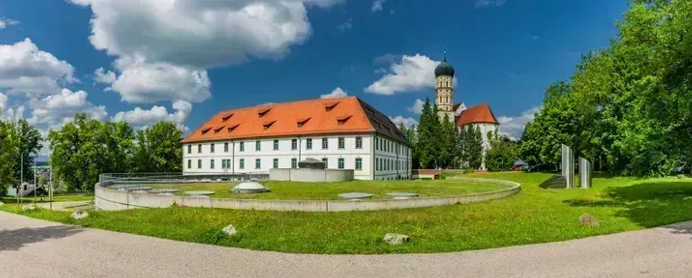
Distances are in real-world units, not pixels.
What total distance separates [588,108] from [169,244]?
46.8 metres

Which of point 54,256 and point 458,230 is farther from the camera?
point 458,230

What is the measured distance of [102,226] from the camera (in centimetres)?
1403

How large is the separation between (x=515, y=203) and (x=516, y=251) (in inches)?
454

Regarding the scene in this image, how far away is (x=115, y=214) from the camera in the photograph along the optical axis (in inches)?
672

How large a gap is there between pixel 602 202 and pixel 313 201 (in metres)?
13.9

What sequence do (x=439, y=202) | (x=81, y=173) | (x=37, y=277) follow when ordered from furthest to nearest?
(x=81, y=173) > (x=439, y=202) > (x=37, y=277)

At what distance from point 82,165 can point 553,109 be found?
61466mm

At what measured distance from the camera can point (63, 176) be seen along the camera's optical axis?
184 ft

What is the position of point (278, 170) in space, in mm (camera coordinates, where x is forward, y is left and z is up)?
(36706, 5817, -2762)

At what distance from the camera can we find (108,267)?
880 centimetres

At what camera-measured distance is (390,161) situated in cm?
5574

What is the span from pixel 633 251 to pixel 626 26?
12528mm

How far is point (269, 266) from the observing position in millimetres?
8850

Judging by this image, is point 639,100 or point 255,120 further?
point 255,120

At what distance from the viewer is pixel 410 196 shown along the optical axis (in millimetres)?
20725

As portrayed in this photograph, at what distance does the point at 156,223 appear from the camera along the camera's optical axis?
14.6 metres

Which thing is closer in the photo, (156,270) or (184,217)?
(156,270)

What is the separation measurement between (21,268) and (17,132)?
66.2 meters

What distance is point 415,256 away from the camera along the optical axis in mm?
9553

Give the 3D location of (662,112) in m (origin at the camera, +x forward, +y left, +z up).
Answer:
(17.85, -13.34, 1.10)

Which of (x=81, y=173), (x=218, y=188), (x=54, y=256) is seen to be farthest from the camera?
(x=81, y=173)

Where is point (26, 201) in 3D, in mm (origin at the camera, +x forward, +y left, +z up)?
(44543, 33490, -6524)
